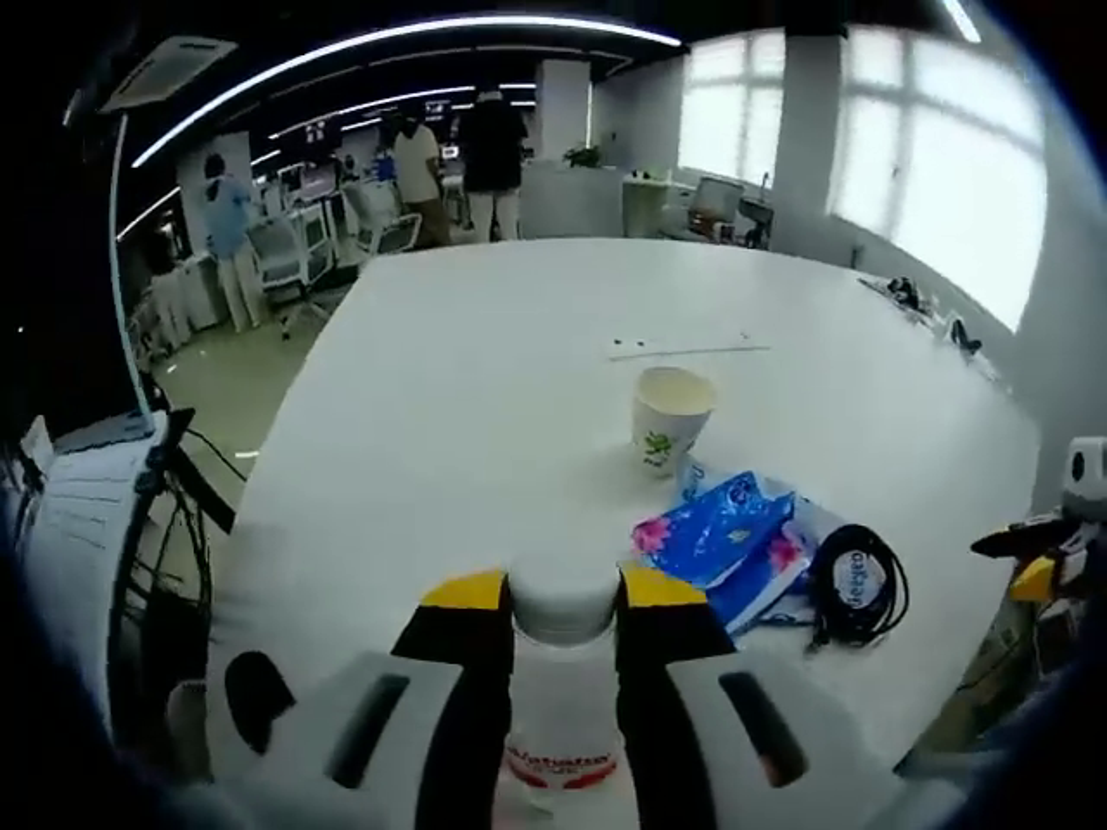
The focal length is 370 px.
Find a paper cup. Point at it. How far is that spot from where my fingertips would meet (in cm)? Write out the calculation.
Where the fingertips would meet: pixel (557, 553), depth ≈ 12.4 cm
Paper cup: pixel (675, 398), depth ≈ 29.2 cm
Forward = object depth - fingertip depth = 29.2 - 12.4 = 16.8 cm
Right of the fingertips ≈ 9.4 cm
Down from the fingertips ≈ -6.2 cm
Straight-line distance = sqrt(forward^2 + right^2 + down^2) = sqrt(16.8^2 + 9.4^2 + (-6.2)^2) = 20.2 cm
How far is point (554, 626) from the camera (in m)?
0.091
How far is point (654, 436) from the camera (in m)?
0.297
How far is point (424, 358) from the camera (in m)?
0.468
